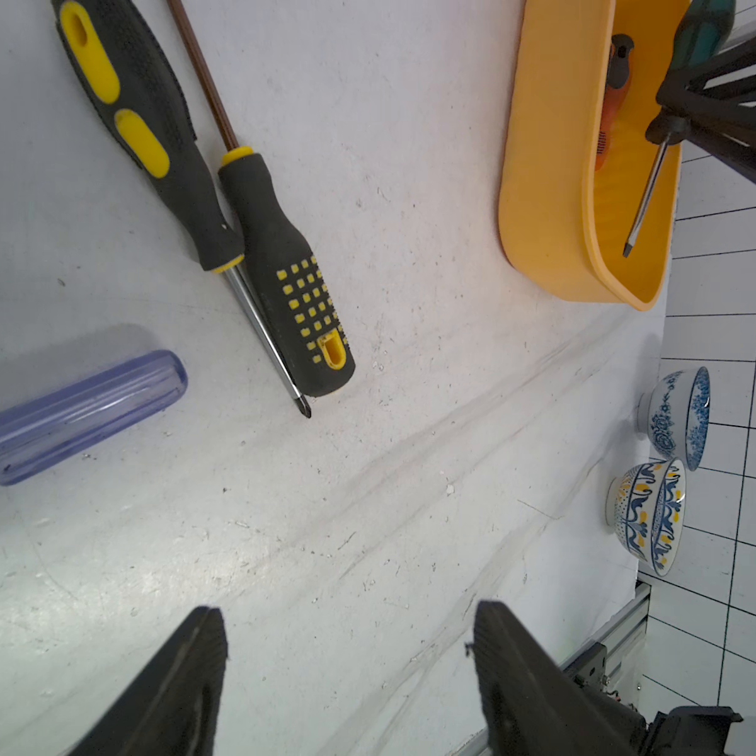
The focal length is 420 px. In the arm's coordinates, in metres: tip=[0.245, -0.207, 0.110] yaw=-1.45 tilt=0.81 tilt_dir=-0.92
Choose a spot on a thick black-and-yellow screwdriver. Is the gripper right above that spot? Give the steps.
Thick black-and-yellow screwdriver: at (281, 263)
Spot straight below the gripper: (171, 500)
Error right in the image: about 0.035 m
Error up in the image: about 0.084 m
Image right, in the arm's axes = (cos(yaw), sin(yaw)) = (cos(-1.45), sin(-1.45)) = (0.121, -0.993)
Image up, in the arm's axes = (-sin(yaw), cos(yaw)) = (0.993, 0.121)
Move = error right * image right + error up * image up = 0.035 * (0.121, -0.993) + 0.084 * (0.993, 0.121) = (0.088, -0.025) m
New position = tip + move = (0.245, -0.207) + (0.088, -0.025) = (0.333, -0.232) m
Distance to move = sqrt(0.088^2 + (-0.025)^2) = 0.091 m
Lined up (within 0.02 m)? 0.091 >= 0.02, so no
